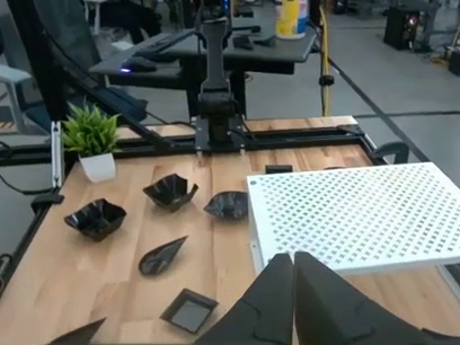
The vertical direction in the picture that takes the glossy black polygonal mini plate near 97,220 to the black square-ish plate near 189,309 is down.
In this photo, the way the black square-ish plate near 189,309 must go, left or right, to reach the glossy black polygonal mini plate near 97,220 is left.
